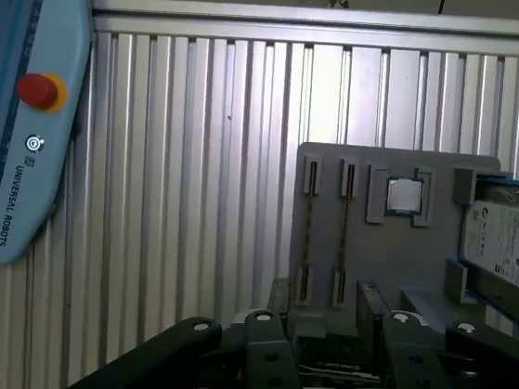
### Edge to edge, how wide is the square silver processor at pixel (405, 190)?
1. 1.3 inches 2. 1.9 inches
1

